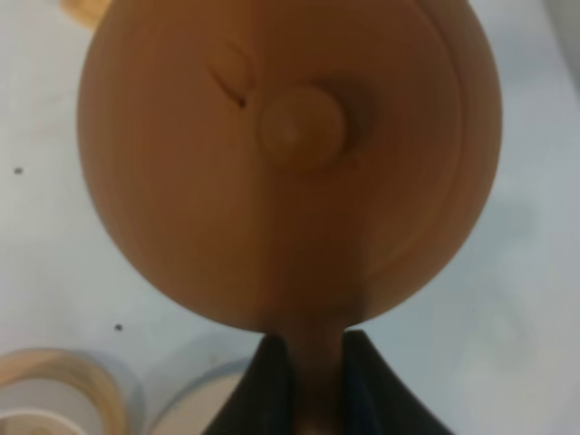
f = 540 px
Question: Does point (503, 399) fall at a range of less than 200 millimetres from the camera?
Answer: nope

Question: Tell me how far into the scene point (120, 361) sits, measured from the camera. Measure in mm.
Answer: approximately 238 millimetres

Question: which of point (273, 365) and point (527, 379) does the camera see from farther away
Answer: point (527, 379)

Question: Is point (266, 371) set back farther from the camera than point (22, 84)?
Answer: nope

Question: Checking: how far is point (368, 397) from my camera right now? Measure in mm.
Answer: approximately 87 millimetres

